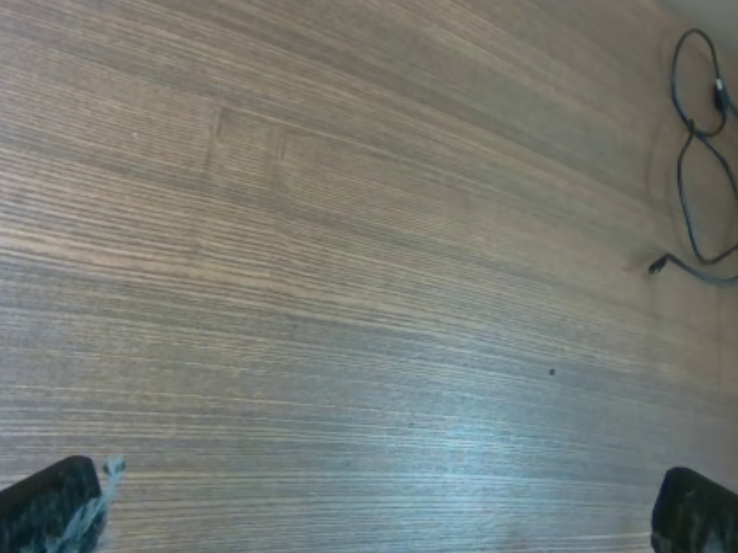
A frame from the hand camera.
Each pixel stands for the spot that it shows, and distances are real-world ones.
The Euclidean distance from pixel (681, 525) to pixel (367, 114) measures 12.0 inches.
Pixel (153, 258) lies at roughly 10.7 inches from the camera.
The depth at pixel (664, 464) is 17.4 inches.
